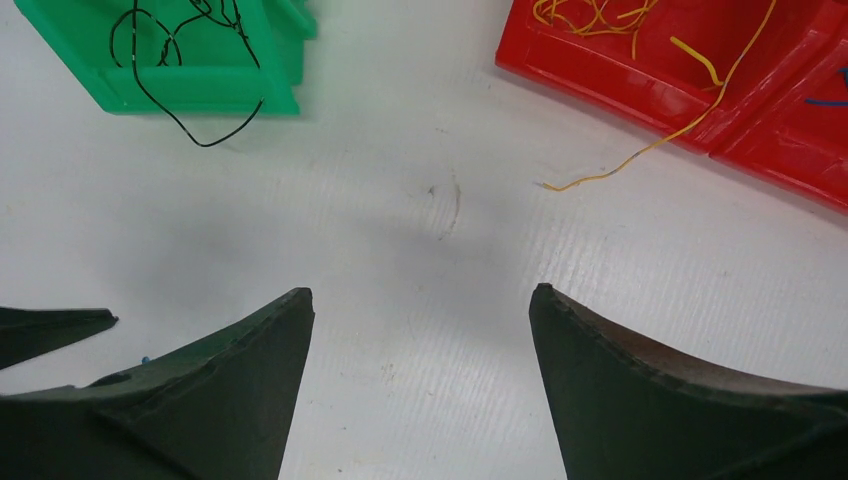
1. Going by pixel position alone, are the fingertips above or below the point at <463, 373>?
above
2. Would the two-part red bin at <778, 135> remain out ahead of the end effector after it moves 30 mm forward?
yep
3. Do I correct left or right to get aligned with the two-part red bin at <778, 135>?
right
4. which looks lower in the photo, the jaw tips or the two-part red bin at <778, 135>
the jaw tips
